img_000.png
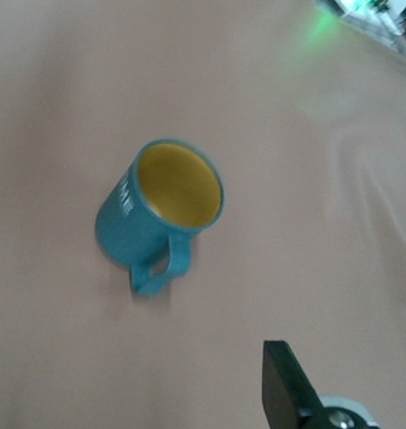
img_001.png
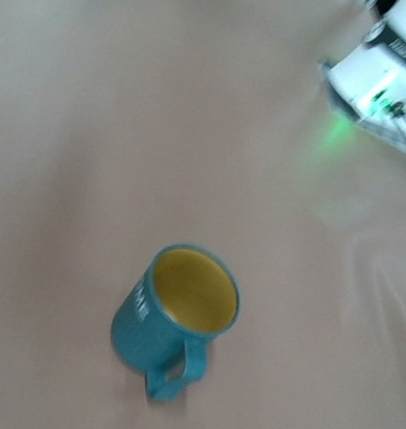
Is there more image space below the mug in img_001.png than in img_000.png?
No.
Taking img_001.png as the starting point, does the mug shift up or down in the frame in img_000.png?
Up.
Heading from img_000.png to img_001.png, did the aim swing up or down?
Up.
